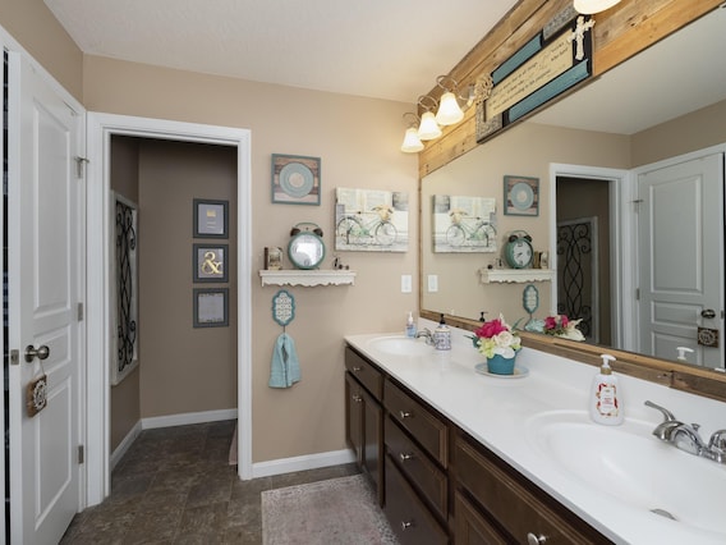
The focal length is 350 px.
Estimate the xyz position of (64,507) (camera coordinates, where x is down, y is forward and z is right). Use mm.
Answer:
(1177, 1811, -1497)

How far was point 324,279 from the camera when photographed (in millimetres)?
2311

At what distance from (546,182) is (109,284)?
8.42ft

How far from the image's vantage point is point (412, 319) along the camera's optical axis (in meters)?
2.49

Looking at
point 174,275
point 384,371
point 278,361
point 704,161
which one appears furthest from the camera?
point 174,275

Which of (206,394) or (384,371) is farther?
(206,394)

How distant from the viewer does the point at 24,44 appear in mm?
1535

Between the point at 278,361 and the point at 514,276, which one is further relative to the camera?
the point at 278,361

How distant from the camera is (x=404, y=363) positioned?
1.74 meters

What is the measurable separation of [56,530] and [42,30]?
7.70 feet

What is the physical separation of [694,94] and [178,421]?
3.76 m

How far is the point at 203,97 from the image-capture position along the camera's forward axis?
7.32 feet

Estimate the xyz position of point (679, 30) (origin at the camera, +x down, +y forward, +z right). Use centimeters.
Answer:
(-69, 98, 90)

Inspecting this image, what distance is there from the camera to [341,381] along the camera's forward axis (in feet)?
8.09

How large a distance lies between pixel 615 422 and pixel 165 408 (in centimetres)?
327

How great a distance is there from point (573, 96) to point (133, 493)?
3.07m

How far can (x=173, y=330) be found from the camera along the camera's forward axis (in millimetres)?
3107

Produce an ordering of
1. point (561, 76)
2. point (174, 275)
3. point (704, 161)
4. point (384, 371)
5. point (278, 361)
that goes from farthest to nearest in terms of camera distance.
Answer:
point (174, 275)
point (278, 361)
point (384, 371)
point (561, 76)
point (704, 161)

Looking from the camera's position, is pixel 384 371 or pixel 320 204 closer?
pixel 384 371

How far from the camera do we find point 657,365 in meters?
1.07

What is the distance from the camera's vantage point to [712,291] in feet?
3.16

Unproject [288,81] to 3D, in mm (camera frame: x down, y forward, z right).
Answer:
(-1247, 2322, -487)

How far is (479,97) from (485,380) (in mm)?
1466
